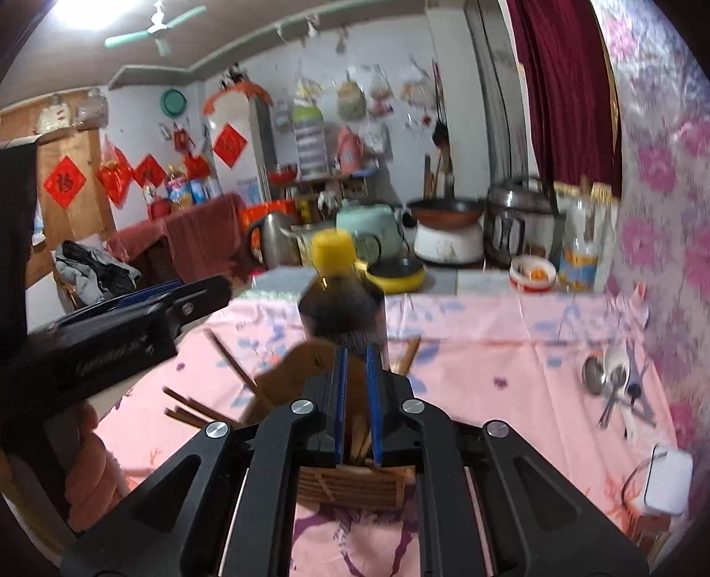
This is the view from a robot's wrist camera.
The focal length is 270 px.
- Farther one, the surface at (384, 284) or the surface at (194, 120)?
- The surface at (194, 120)
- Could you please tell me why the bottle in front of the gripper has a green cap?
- Its cap is actually yellow.
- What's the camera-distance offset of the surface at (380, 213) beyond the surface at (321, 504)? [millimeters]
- Around 597 mm
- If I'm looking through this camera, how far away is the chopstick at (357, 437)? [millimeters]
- Around 203 mm
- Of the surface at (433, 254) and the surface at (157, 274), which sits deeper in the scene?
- The surface at (157, 274)
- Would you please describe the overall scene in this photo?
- This is a lived-in room with a pink patterned cloth covering the surface in the foreground, where a basket and a dark bottle sit in front of a black gripper. Behind them are pots, a kettle and other kitchen items, with more things hanging on the wall. Red diamond-shaped decorations and a ceiling fan can be seen toward the left.
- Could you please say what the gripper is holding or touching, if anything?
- The gripper's jaws are in front of the basket and the dark bottle, but it isn't clear whether they are touching anything.
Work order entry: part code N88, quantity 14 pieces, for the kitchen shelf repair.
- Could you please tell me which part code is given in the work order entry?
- The part code given is N88.
